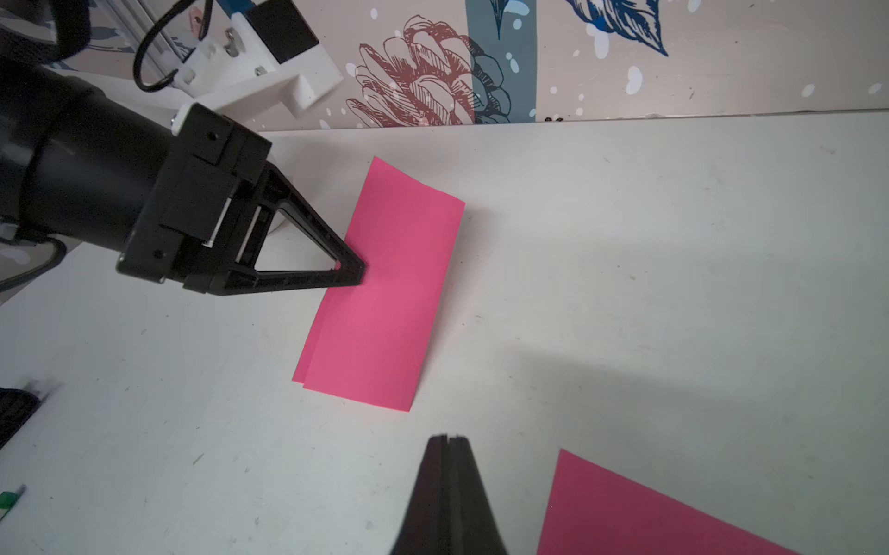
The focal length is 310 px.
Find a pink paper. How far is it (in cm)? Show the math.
Position in the image: (372, 328)
Edges: (349, 398), (427, 187)
Apparent size = sqrt((427 - 349)**2 + (398 - 187)**2) = 225 px
Actual size ~ 14.0 cm
Distance from the camera = focal length * actual size / apparent size = 310 * 14.0 / 225 = 19.3 cm
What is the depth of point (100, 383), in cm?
27.5
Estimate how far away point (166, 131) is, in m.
0.128
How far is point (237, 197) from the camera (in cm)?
14.2
